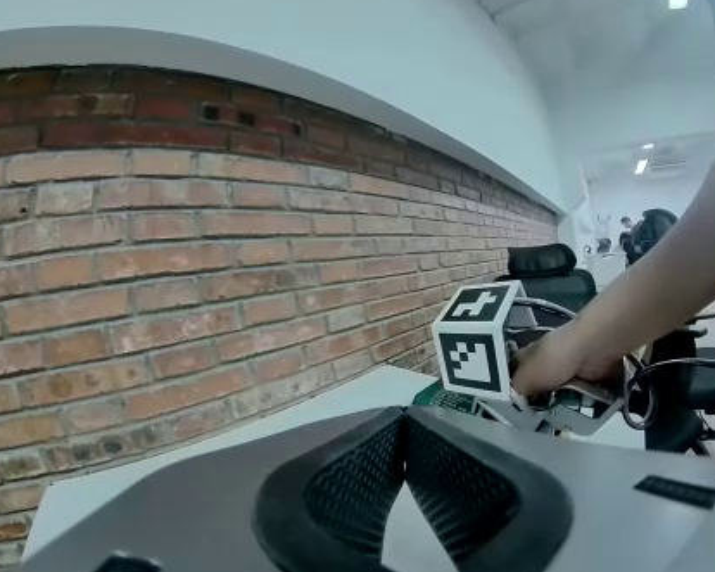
### Estimate how far from the lens point (486,273) is. Give it in inches. No need to be exact.
~44 in

### Looking at this photo, what's the depth of point (475,382) in inches? No need to be exact.
~7 in

### From this vantage point, how far off is point (629,372) in inches? No need to be exact.
~5 in

### Tell me the distance from the camera to point (270,135). Give it in inches. No need to be exact.
~21 in

### What's the distance from my viewpoint to point (227,406) in inches? No need to be exact.
~18 in

### How far apart are point (475,382) and point (629,372) in real space, point to point in inches? No need to be exact.
~5 in

### Estimate how far from the lens point (572,372) is. Give it in inches. No need to be exact.
~6 in

### quick q: point (313,156) under 10 in from the cam? Return a boolean.
False

